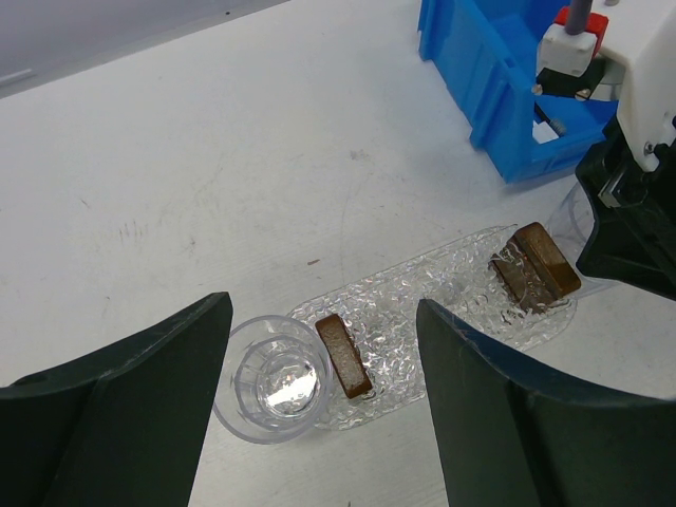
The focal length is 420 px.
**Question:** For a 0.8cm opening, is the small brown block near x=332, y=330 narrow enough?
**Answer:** No.

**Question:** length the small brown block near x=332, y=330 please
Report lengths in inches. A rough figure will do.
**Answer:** 2in.

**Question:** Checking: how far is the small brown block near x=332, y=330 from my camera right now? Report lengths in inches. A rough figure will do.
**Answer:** 12in.

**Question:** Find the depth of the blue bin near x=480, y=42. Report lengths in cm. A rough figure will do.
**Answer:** 36cm.

